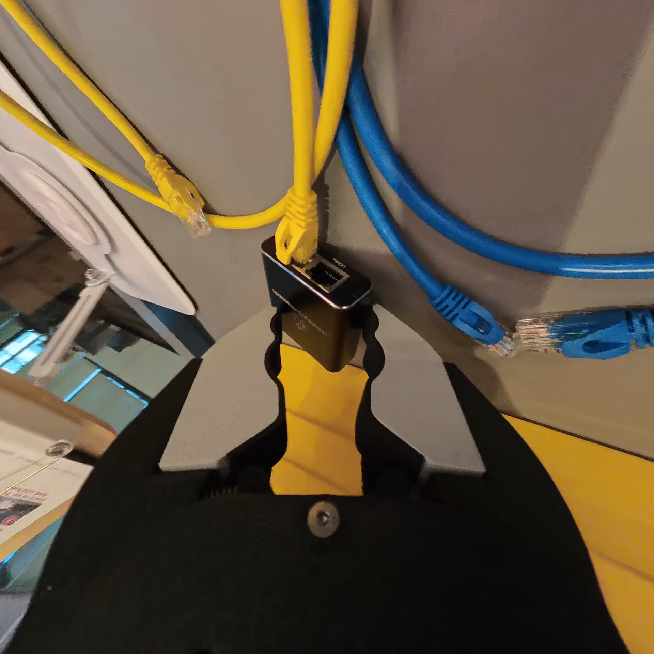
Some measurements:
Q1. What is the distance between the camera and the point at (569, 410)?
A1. about 13.0 centimetres

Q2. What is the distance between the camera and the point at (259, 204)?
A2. about 12.9 centimetres

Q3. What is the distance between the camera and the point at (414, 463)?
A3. about 6.3 centimetres

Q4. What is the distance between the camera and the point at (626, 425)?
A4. about 12.0 centimetres

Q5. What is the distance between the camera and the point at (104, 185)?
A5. about 18.4 centimetres

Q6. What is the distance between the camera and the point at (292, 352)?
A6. about 21.5 centimetres

